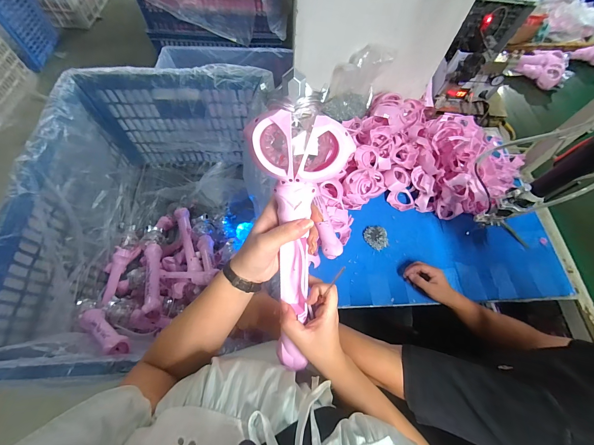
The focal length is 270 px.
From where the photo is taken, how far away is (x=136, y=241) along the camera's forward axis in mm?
967

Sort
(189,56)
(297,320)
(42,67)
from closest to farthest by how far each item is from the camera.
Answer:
1. (297,320)
2. (189,56)
3. (42,67)

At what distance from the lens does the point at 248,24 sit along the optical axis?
1.50 metres

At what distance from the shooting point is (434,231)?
2.593ft

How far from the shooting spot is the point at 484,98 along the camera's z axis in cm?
91.8

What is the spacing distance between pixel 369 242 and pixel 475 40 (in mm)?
761

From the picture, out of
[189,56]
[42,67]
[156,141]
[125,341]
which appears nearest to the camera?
[125,341]

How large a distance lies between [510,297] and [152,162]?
1.35 meters

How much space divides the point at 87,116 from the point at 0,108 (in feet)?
5.06

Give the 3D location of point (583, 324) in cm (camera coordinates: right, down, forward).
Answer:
(76.4, 27.2, 72.0)

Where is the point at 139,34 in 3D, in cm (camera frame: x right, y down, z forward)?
(-120.5, -144.0, 206.2)

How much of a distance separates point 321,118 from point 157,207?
38.58 inches

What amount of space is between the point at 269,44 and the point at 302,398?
5.909 ft

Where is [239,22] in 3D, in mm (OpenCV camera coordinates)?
(-324, -1125, 1516)

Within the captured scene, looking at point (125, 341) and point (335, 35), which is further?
point (335, 35)

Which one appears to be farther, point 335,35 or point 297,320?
point 335,35

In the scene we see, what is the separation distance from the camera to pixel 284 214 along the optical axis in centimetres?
30.7

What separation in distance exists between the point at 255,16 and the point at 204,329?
1708 millimetres

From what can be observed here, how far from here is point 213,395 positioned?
0.25 meters

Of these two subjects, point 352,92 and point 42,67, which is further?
point 42,67

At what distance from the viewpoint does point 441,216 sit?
0.78 metres

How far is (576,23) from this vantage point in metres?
1.15

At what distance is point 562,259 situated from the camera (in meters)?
0.78
